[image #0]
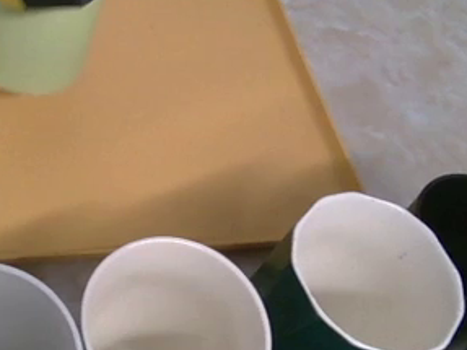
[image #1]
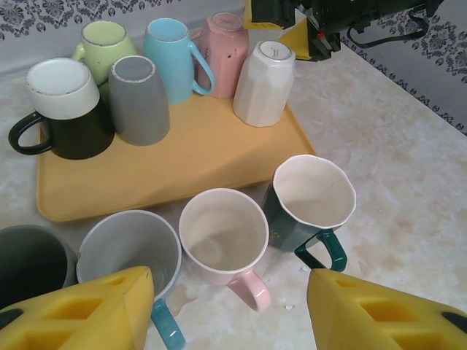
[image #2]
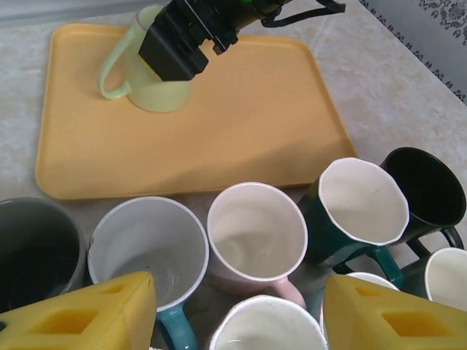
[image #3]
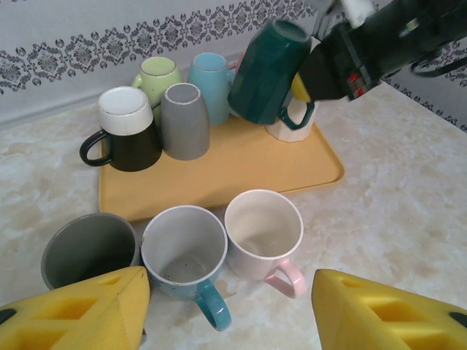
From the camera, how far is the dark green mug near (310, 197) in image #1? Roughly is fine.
~33 cm

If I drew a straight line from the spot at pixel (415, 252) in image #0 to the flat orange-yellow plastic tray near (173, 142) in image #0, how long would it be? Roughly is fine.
~19 cm

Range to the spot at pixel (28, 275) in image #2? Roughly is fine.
~29 cm

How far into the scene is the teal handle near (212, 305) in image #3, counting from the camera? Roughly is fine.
~25 cm

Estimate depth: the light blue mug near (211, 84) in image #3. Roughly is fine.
~46 cm

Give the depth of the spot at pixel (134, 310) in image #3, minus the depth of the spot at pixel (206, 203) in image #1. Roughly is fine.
-20 cm

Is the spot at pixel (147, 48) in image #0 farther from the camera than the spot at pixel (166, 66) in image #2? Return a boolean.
true

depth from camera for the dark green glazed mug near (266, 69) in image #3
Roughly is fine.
~33 cm

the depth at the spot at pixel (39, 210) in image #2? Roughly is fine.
~23 cm

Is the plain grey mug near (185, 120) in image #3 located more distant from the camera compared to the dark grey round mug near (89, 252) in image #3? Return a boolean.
true

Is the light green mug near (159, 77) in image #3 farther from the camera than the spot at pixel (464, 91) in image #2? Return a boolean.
false

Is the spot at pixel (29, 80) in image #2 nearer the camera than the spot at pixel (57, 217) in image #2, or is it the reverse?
the spot at pixel (57, 217) in image #2

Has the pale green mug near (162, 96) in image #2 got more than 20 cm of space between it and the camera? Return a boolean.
true

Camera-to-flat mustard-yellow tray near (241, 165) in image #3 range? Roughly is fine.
~47 cm

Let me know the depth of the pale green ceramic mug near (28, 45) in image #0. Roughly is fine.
~36 cm

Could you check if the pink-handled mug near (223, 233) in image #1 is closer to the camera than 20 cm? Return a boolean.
false

